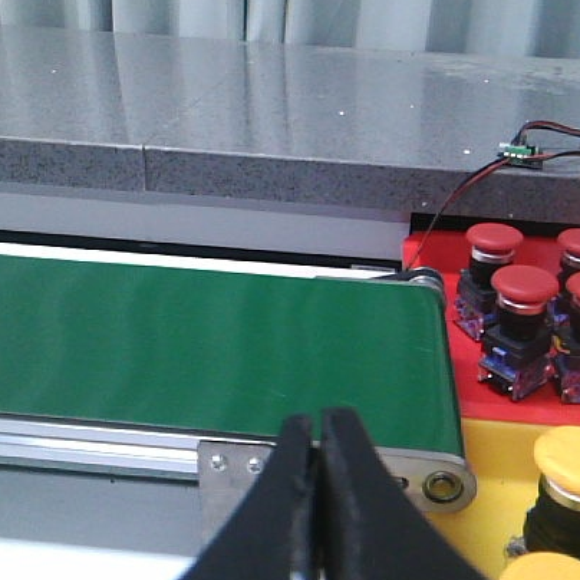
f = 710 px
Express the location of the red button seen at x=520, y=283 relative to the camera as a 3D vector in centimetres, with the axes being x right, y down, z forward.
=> [12.0, 0.5, 40.9]
